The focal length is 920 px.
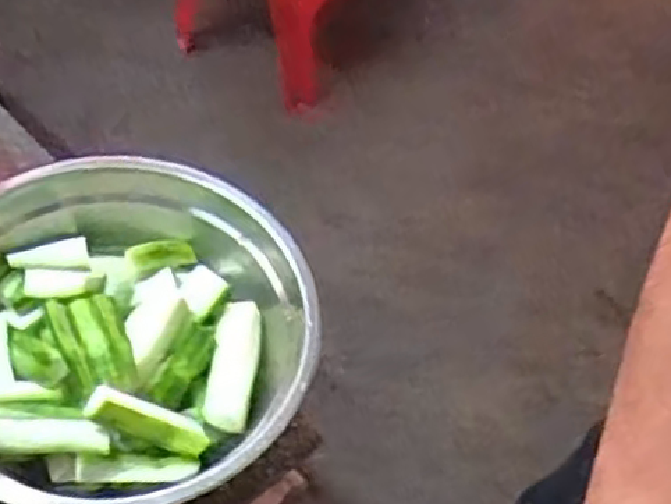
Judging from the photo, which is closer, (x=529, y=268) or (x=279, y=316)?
(x=279, y=316)

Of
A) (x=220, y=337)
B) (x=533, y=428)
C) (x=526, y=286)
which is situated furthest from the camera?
(x=526, y=286)

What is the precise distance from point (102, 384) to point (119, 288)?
0.08 meters

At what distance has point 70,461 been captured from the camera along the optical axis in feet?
1.66

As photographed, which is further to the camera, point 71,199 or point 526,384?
point 526,384

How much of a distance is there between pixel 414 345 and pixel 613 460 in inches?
48.26

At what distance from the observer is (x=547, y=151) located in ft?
5.97

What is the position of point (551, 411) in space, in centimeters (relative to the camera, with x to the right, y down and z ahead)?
(35.6, 26.4, 151.6)

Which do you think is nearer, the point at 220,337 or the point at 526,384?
the point at 220,337

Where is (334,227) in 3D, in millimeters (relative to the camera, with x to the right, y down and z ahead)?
(-3, -47, 1888)

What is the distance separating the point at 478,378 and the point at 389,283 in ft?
0.89

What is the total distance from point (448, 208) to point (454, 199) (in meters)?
0.03

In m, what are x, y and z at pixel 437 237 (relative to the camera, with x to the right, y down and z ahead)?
(0.193, -0.025, 1.766)

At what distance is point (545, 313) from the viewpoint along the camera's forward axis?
1.73 metres

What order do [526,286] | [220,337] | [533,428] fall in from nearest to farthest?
1. [220,337]
2. [533,428]
3. [526,286]

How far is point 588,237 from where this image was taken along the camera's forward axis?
178.6 centimetres

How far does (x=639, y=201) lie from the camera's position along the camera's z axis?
1.82m

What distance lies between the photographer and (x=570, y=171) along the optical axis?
1.83 meters

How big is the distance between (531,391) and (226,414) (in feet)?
3.66

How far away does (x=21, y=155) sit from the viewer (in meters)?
0.69

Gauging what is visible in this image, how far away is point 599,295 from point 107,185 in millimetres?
1332

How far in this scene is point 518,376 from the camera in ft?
5.34

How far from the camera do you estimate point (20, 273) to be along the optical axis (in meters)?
0.56
